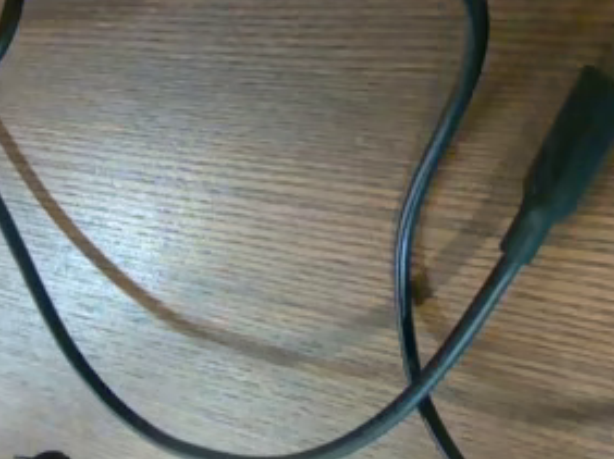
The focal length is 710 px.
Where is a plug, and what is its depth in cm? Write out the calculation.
Position in the image: (602, 103)
Edge pixels: (546, 135), (602, 165)
Size in the image = √((602 − 546)² + (165 − 135)²) = 64 px
Actual size ≈ 1.1 cm
Distance from the camera = focal length × actual size ÷ size in the image = 710 × 1.1 ÷ 64 = 12.2 cm
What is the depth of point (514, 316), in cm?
14.2
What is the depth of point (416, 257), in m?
0.147
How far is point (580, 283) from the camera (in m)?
0.133
